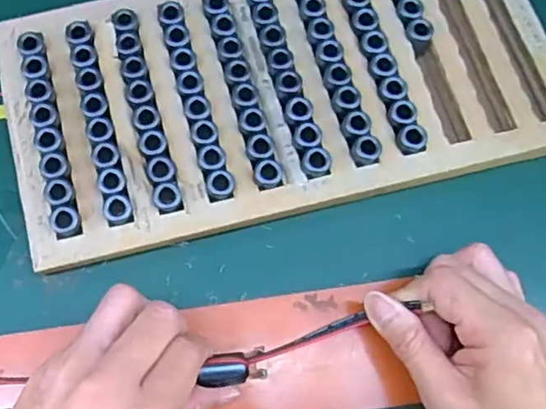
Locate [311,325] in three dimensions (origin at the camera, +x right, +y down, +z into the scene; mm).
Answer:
(23, 73, 372)

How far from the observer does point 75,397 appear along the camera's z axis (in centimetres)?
27.1

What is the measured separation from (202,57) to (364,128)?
11.5 centimetres

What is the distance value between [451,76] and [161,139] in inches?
7.68

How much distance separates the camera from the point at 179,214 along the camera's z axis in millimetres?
369

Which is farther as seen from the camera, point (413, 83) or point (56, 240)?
point (413, 83)

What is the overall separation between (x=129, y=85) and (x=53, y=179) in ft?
0.253

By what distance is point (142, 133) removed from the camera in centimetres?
37.5

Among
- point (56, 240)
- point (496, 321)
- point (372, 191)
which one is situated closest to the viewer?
point (496, 321)

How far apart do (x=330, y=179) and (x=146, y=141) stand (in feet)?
0.385

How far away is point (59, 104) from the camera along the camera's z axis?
0.385m

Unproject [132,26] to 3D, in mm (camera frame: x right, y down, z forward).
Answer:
(-93, -118, 393)

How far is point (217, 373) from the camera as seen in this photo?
1.114 feet

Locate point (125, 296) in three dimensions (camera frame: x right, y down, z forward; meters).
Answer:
(-0.077, 0.048, 0.314)

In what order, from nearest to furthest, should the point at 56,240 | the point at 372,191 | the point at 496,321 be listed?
the point at 496,321 < the point at 56,240 < the point at 372,191

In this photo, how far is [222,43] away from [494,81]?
7.14 inches

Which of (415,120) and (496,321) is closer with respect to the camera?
(496,321)

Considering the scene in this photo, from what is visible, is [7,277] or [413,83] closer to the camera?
[7,277]

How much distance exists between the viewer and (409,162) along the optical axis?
0.392 meters

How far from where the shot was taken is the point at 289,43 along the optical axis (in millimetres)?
411

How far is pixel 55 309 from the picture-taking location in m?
0.372

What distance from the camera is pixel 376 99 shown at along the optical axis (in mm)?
400

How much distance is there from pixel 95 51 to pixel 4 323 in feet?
0.601
